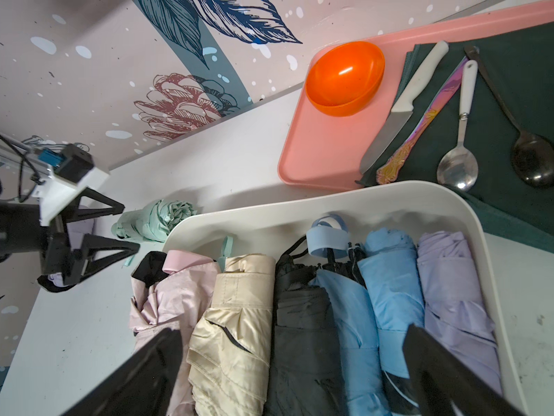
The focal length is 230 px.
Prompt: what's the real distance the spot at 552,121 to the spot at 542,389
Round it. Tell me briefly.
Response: Just about 9 inches.

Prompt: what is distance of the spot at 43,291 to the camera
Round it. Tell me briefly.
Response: 23 inches.

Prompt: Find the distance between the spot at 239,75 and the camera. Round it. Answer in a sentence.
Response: The spot at 239,75 sits about 19 inches away.

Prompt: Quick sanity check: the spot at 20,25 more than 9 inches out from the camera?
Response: Yes.

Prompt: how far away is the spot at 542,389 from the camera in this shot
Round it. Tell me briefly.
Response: Approximately 7 inches.

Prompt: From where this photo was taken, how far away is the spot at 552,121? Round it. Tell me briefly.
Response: 9 inches.

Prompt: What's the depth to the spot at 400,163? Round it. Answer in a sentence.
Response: It's roughly 11 inches from the lens.

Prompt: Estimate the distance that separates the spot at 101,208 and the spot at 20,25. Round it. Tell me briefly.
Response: Straight line: 13 inches.

